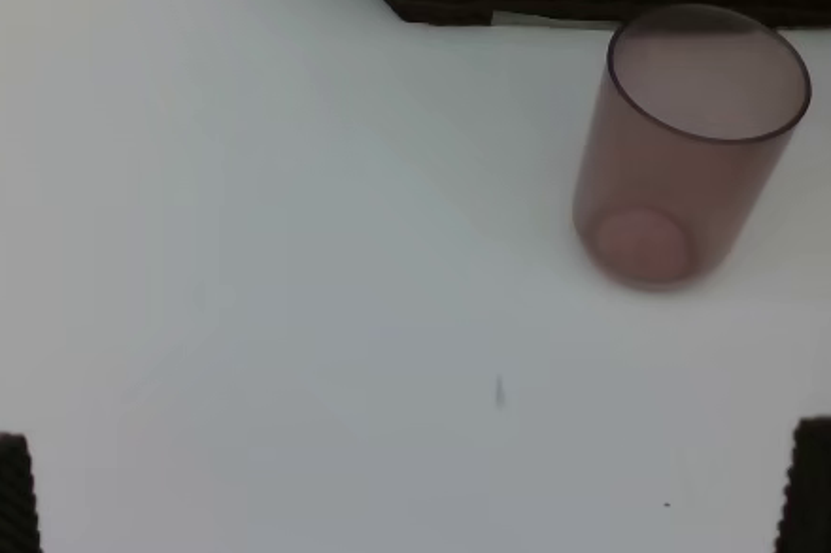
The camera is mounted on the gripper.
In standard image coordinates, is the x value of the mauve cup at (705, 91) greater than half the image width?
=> yes
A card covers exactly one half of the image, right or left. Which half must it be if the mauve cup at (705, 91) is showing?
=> left
